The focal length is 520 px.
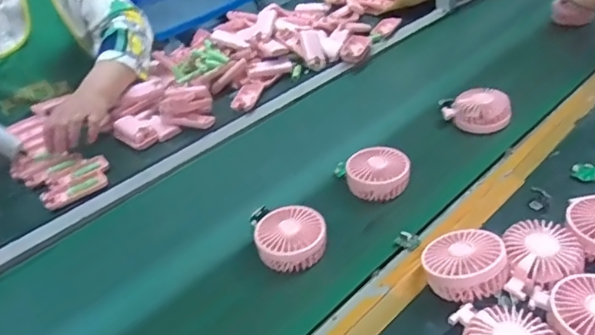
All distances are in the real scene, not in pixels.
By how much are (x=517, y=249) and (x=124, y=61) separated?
2.598ft

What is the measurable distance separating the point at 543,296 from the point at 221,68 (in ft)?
2.38

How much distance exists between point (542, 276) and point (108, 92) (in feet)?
2.60

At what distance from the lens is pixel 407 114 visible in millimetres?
1662

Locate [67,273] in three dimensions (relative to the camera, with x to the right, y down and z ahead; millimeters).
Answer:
(-359, 165, 811)

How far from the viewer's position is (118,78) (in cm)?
100.3

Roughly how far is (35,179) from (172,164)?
8.84 inches

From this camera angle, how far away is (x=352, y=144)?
1652 mm

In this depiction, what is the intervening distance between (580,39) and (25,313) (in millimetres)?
1194

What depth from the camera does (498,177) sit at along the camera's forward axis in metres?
0.73

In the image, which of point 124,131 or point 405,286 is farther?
point 124,131

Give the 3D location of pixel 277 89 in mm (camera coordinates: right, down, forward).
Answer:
(-39, -156, 1040)

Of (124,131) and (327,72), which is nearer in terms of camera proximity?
(124,131)

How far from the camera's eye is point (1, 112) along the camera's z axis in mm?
1090

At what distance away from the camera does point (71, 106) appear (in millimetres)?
907

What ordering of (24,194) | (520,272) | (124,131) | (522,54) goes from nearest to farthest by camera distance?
(520,272)
(24,194)
(124,131)
(522,54)

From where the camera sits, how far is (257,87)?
1.06m

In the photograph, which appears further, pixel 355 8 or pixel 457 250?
pixel 355 8

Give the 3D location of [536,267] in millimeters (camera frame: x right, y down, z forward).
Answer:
(255, 106, 556)

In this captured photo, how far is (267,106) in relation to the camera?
101.5cm

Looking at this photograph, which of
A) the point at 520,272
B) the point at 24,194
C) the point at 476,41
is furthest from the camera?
the point at 476,41

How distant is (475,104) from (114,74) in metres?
0.66

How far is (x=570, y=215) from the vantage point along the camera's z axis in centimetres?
60.1
